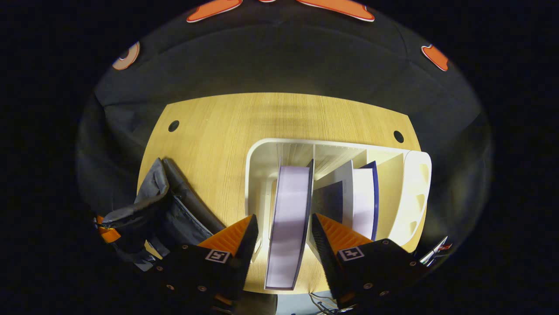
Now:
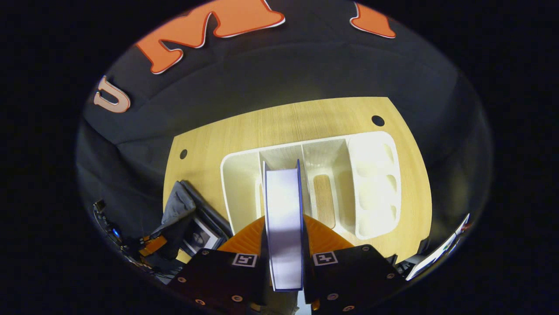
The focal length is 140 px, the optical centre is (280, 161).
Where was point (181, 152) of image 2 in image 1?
[171, 124]
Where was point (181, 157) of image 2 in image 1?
[170, 130]
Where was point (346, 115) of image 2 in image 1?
[371, 123]
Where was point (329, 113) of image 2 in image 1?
[357, 117]
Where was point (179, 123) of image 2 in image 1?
[180, 88]
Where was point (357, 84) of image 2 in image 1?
[390, 97]
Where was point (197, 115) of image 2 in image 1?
[205, 81]
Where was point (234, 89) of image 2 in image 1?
[269, 61]
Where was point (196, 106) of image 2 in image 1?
[211, 69]
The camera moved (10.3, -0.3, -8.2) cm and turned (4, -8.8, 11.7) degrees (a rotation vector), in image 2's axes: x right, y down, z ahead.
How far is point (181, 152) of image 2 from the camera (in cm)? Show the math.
In image 1: (171, 124)
Lens distortion: too large to triangulate
Depth: about 57.5 cm
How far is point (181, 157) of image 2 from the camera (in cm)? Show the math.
In image 1: (170, 130)
Lens distortion: too large to triangulate
Depth: about 56.2 cm
